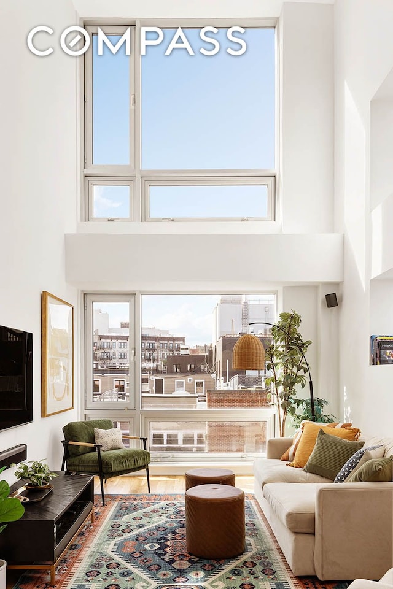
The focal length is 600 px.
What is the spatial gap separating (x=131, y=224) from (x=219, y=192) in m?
1.12

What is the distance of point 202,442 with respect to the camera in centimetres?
714

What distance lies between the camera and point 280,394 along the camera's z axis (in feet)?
20.6

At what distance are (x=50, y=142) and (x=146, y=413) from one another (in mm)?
3276

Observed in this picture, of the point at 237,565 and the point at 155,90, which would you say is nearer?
the point at 237,565

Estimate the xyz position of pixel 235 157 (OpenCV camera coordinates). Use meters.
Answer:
(0.47, -1.64, 7.21)

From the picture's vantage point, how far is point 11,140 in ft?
14.5

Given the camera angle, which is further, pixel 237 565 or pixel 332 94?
pixel 332 94

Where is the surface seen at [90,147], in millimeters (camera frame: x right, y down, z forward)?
(-1269, -1761, 7207)

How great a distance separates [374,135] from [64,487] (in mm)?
3943

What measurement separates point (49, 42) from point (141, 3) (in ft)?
5.87

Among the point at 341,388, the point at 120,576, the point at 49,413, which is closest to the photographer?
the point at 120,576

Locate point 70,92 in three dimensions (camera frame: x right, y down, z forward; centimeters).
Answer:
(-139, -221, 661)

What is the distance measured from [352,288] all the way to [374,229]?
0.90 metres

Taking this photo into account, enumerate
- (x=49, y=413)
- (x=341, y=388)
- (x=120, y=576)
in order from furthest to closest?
(x=341, y=388) → (x=49, y=413) → (x=120, y=576)

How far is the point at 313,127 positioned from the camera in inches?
271

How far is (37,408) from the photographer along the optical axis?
200 inches

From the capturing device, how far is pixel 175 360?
7.24m

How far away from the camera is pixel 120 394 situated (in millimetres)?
7148

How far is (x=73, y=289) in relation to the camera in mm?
6617

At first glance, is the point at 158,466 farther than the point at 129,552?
Yes

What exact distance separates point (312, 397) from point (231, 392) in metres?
1.38

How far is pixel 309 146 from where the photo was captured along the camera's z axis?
22.6 ft
